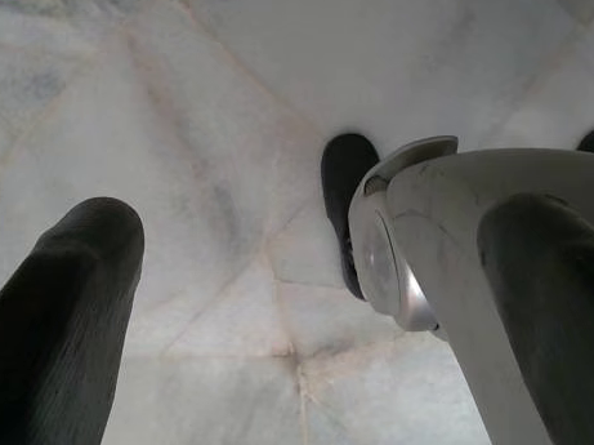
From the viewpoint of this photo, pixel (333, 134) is 0.578 m away.
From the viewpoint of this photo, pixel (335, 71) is 0.565 m away.
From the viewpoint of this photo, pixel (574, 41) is 0.559 m away.
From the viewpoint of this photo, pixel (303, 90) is 0.569 m away.
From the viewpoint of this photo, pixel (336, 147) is 0.572 m away.
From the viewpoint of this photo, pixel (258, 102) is 0.573 m away.
